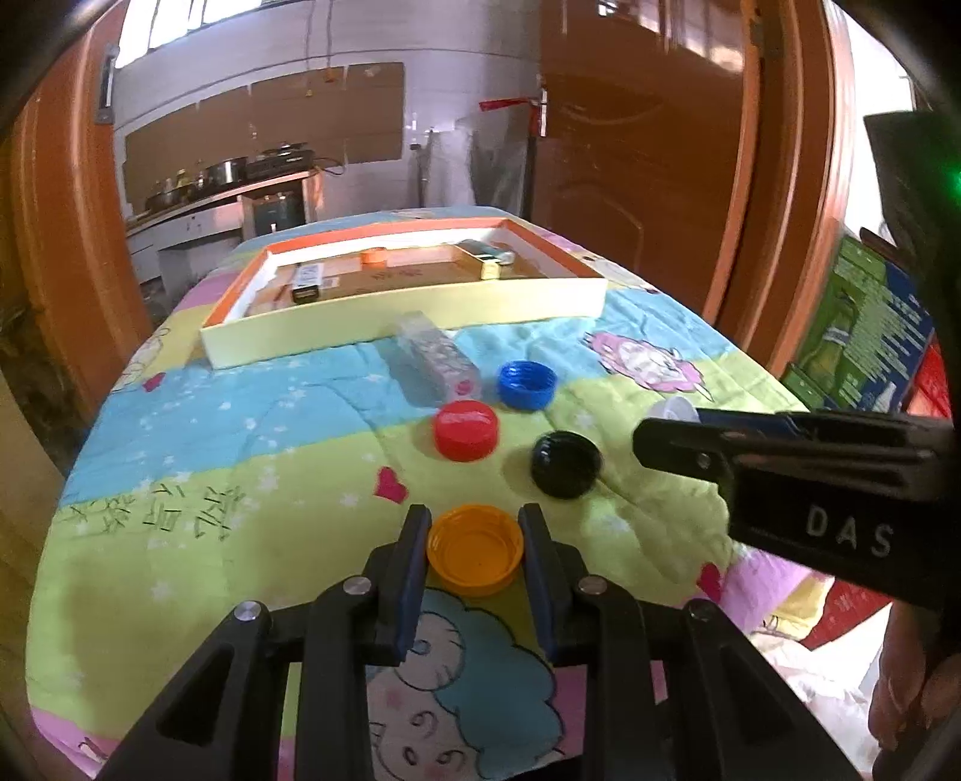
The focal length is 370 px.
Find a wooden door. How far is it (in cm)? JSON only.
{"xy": [649, 151], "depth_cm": 54.5}
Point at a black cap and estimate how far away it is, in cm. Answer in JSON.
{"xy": [565, 464], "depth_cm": 14.6}
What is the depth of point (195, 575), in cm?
10.5
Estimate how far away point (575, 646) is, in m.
0.064
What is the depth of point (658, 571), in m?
0.119
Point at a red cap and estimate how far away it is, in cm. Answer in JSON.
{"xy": [467, 430], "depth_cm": 15.9}
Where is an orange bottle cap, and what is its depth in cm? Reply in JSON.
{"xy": [475, 556], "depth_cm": 10.7}
